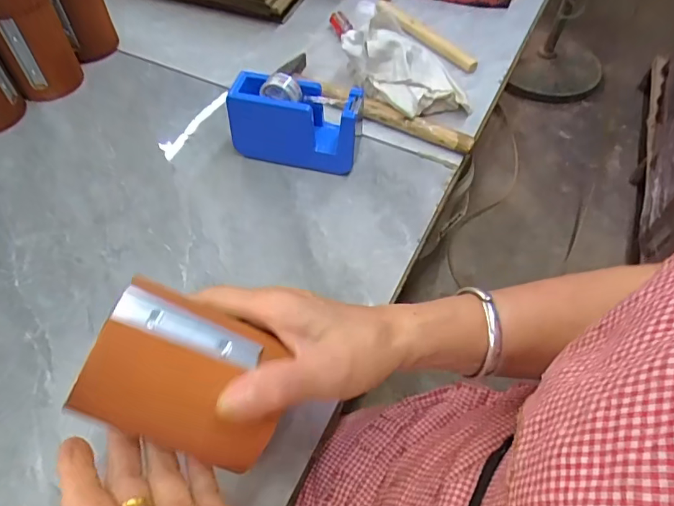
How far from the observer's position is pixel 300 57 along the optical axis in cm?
57.1

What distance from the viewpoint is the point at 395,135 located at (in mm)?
524

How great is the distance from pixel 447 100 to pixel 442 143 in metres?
0.057

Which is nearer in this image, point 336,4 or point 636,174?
point 336,4

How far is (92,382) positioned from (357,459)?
247 mm

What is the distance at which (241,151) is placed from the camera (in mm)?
494

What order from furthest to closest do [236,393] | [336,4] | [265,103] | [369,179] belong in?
1. [336,4]
2. [369,179]
3. [265,103]
4. [236,393]

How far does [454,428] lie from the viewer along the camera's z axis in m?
0.371

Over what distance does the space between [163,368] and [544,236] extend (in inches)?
49.52

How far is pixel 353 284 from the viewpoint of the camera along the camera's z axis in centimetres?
42.3

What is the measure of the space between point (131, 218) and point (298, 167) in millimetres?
171

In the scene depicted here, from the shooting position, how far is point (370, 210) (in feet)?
1.541

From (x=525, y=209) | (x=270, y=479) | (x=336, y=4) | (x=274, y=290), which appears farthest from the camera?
(x=525, y=209)

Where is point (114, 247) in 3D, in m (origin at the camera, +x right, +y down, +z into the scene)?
(-0.204, -0.005, 0.430)

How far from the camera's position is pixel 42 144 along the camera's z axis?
1.653 ft

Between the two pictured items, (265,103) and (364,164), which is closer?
(265,103)

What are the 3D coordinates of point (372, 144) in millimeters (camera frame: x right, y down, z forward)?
(38, -118, 520)

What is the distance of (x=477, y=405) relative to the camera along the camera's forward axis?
40.4cm

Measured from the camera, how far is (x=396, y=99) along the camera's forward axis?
51.8 centimetres

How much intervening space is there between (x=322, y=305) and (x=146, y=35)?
497 millimetres

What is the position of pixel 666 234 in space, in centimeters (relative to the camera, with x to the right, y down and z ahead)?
(72.1, -4.0, 107.0)

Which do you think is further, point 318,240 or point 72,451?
point 318,240

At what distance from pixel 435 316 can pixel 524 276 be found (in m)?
1.126
